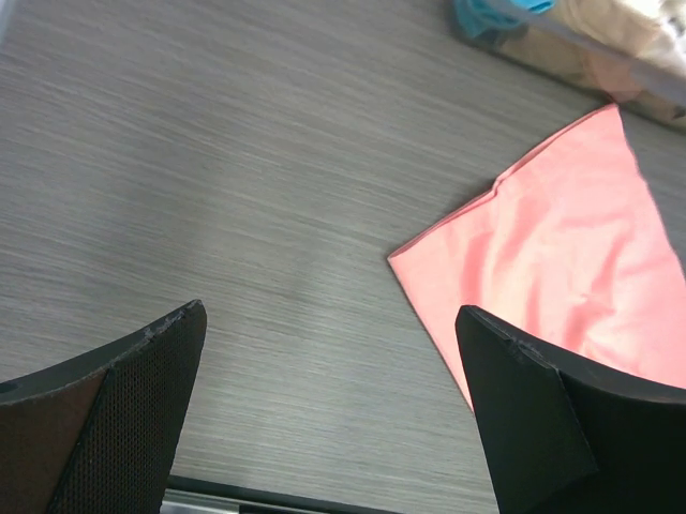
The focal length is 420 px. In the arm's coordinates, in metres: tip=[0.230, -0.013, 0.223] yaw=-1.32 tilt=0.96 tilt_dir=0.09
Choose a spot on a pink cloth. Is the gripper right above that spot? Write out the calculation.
Pink cloth: pixel (563, 252)
Spot straight below the gripper: (281, 297)
Error right in the image ≈ 0.279 m
Error up in the image ≈ 0.043 m
Image right, in the arm's axes = (cos(yaw), sin(yaw)) = (cos(-1.32), sin(-1.32)) = (0.248, -0.969)
Image up, in the arm's axes = (-sin(yaw), cos(yaw)) = (0.969, 0.248)
Move = error right × image right + error up × image up = 0.279 × (0.248, -0.969) + 0.043 × (0.969, 0.248) = (0.111, -0.260) m
Goal = tip + move = (0.230, -0.013) + (0.111, -0.260) = (0.341, -0.273) m
Length of the move = √(0.111² + (-0.260)²) = 0.283 m
Lined up (within 0.02 m)? 0.283 ≥ 0.02, so no
